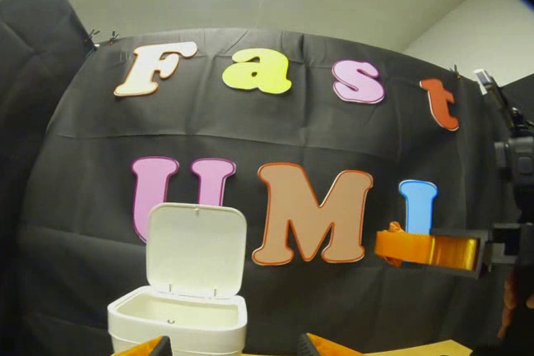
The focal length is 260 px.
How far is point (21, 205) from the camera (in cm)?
63.5
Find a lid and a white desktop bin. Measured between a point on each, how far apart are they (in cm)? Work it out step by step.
Lid: at (195, 232), depth: about 47.3 cm
White desktop bin: at (188, 308), depth: about 48.2 cm
Difference across the image: about 17.7 cm
Depth difference = 48.2 - 47.3 = 0.9 cm
Distance = sqrt(difference across the image^2 + depth difference^2) = sqrt(17.7^2 + 0.9^2) = 17.7 cm
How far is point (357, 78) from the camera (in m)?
0.683
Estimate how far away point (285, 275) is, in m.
0.681
